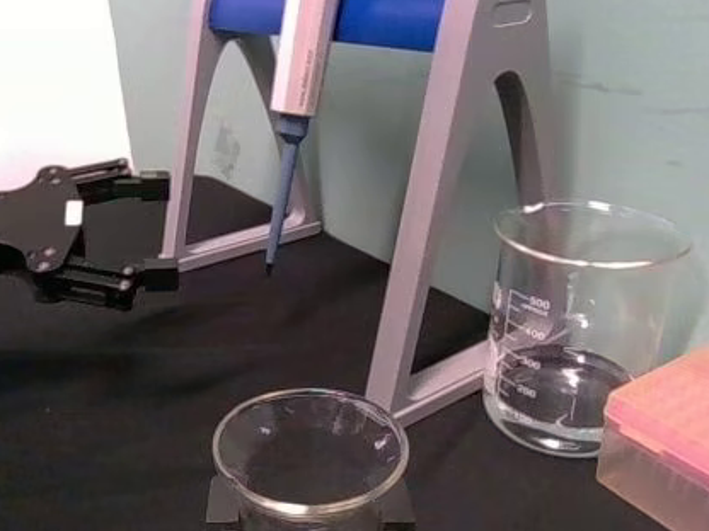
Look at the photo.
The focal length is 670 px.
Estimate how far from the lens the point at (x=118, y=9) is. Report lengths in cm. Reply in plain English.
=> Its depth is about 95.8 cm.
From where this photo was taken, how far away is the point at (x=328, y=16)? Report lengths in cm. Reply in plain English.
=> Its depth is about 40.0 cm.
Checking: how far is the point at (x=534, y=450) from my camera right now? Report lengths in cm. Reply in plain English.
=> Somewhere near 38.1 cm.
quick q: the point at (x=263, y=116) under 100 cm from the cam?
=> yes
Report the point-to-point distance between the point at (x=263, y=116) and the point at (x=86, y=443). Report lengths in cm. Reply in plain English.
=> About 44.5 cm apart.
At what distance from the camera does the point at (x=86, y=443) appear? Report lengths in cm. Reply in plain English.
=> It's roughly 37.4 cm from the lens.
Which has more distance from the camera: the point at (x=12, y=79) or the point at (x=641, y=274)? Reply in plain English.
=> The point at (x=12, y=79) is farther.
